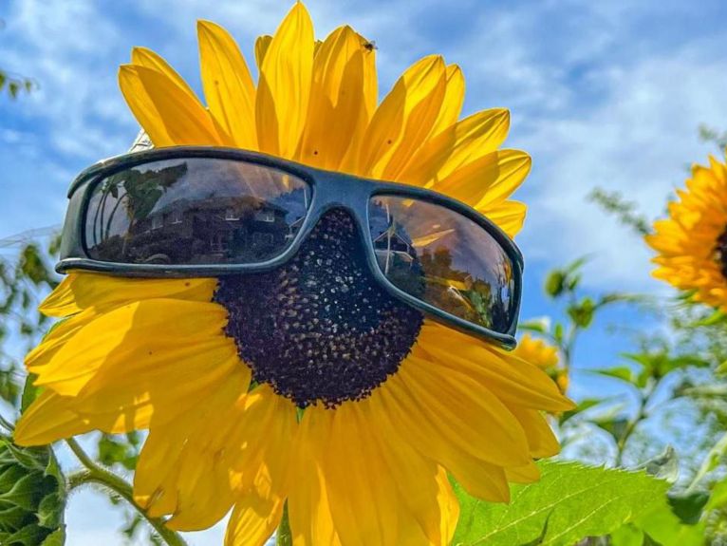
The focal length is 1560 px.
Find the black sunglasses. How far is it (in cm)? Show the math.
Position in the image: (278, 220)
Edges: (68, 194), (519, 267)
Apparent span = √((519 - 68)² + (267 - 194)²) = 457 px
True span ≈ 14.0 cm
Depth = focal length × true span / apparent span = 1560 × 14.0 / 457 = 47.8 cm
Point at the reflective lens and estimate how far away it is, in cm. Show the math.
Position in the image: (194, 214)
Edges: (84, 221), (308, 206)
Apparent span = √((308 - 84)² + (221 - 206)²) = 225 px
True span ≈ 6.8 cm
Depth = focal length × true span / apparent span = 1560 × 6.8 / 225 = 47.1 cm
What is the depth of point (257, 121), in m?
0.476
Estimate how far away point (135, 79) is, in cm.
46.8
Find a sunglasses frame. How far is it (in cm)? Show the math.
Position in the image: (319, 204)
Edges: (70, 197), (521, 258)
Apparent span = √((521 - 70)² + (258 - 197)²) = 455 px
True span ≈ 14.1 cm
Depth = focal length × true span / apparent span = 1560 × 14.1 / 455 = 48.3 cm
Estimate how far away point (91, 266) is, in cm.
45.9
